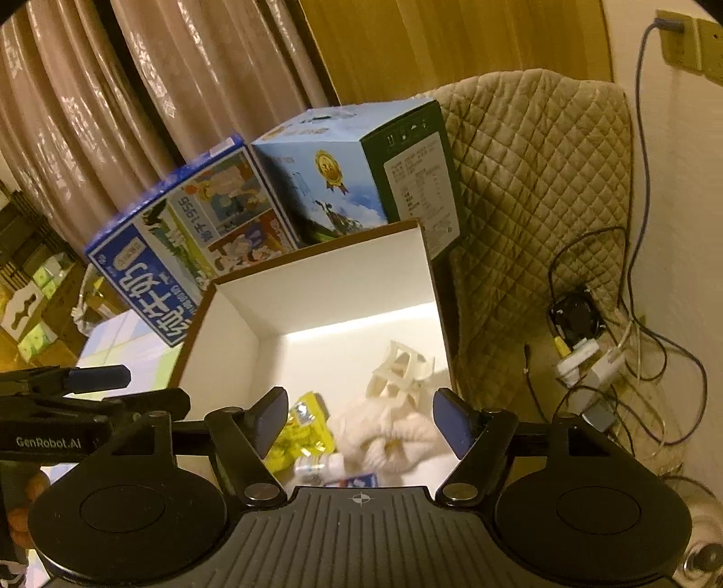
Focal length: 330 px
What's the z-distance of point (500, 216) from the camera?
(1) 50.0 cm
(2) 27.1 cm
(1) 50.0 cm
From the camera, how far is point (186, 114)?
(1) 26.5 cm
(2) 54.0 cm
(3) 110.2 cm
(3) 110.2 cm
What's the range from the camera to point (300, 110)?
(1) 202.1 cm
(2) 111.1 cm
(2) 111.1 cm
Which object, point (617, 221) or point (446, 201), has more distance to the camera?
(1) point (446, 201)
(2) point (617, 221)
(2) point (617, 221)
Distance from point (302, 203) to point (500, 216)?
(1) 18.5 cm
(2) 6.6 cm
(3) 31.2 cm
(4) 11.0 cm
(3) 31.2 cm
